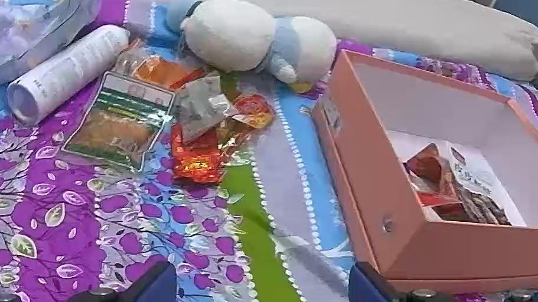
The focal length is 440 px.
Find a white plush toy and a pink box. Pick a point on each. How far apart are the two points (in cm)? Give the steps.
White plush toy: at (236, 35), depth ~ 59.8 cm
Pink box: at (371, 142), depth ~ 47.1 cm
Offset across the image ~ 22.0 cm
Depth offset = 59.8 - 47.1 = 12.7 cm
Straight-line distance = sqrt(offset across the image**2 + depth offset**2) = sqrt(22.0**2 + 12.7**2) = 25.4 cm
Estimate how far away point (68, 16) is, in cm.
46.8
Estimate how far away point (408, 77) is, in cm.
61.6
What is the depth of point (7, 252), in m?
0.341
